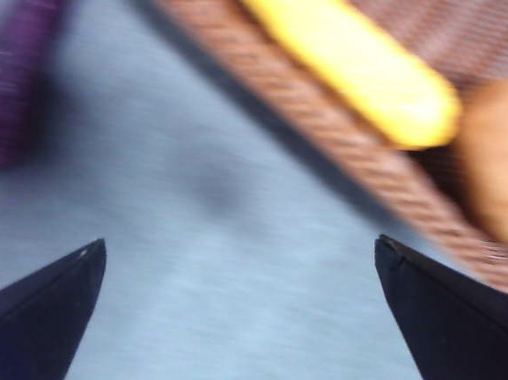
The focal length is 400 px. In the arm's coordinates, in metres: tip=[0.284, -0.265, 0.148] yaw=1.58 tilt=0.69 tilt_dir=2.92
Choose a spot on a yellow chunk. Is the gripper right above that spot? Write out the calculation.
Yellow chunk: at (404, 98)
Where the gripper would land: (204, 273)
Gap right in the picture ≈ 0.111 m
Gap up in the picture ≈ 0.099 m
Picture right, in the arm's axes = (cos(yaw), sin(yaw)) = (cos(1.58), sin(1.58)) = (-0.009, 1.000)
Picture up, in the arm's axes = (-sin(yaw), cos(yaw)) = (-1.000, -0.009)
Move = gap right * picture right + gap up * picture up = 0.111 * (-0.009, 1.000) + 0.099 * (-1.000, -0.009) = (-0.100, 0.110) m
Target = tip + move = (0.284, -0.265) + (-0.100, 0.110) = (0.184, -0.155) m
Distance to move = sqrt((-0.100)^2 + 0.110^2) = 0.149 m
Lined up (within 0.02 m)? 0.149 >= 0.02, so no
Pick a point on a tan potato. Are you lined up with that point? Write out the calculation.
Tan potato: at (486, 142)
Where the gripper would land: (204, 273)
Gap right in the picture ≈ 0.163 m
Gap up in the picture ≈ 0.075 m
Picture right, in the arm's axes = (cos(yaw), sin(yaw)) = (cos(1.58), sin(1.58)) = (-0.009, 1.000)
Picture up, in the arm's axes = (-sin(yaw), cos(yaw)) = (-1.000, -0.009)
Move = gap right * picture right + gap up * picture up = 0.163 * (-0.009, 1.000) + 0.075 * (-1.000, -0.009) = (-0.076, 0.162) m
Target = tip + move = (0.284, -0.265) + (-0.076, 0.162) = (0.208, -0.103) m
Distance to move = sqrt((-0.076)^2 + 0.162^2) = 0.179 m
Lined up (within 0.02 m)? 0.179 >= 0.02, so no
